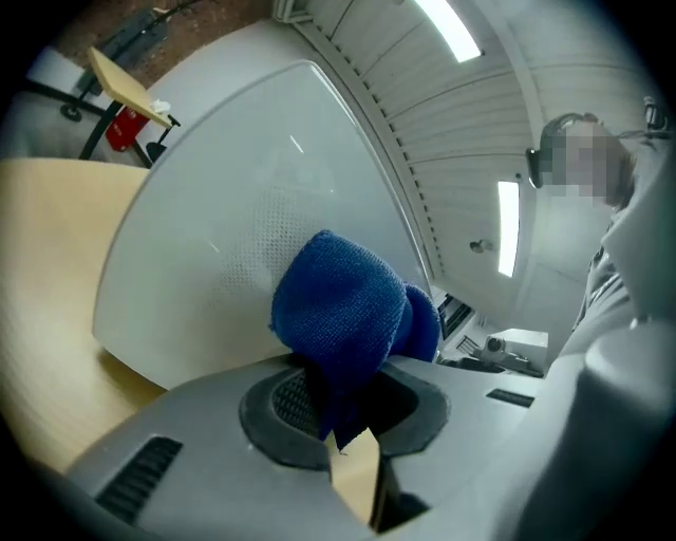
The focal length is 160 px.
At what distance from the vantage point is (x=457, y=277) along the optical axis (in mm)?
2951

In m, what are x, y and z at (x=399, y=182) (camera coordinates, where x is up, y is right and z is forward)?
(1.354, 0.967, 2.237)

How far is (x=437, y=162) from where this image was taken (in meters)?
1.647

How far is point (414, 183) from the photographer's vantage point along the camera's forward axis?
2265mm

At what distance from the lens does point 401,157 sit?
2.038 m

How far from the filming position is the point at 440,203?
6.954 feet

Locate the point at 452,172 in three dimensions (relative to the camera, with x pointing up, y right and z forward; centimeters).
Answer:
(121.1, 144.5, 158.2)

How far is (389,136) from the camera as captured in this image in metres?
1.849

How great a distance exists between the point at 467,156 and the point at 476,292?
259.3 cm

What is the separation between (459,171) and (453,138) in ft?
1.342

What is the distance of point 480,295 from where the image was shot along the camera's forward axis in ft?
8.341

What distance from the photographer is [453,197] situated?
1.836m

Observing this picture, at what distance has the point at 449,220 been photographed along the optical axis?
2.202 meters

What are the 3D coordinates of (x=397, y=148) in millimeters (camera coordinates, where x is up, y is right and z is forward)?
(1778, 881, 1955)
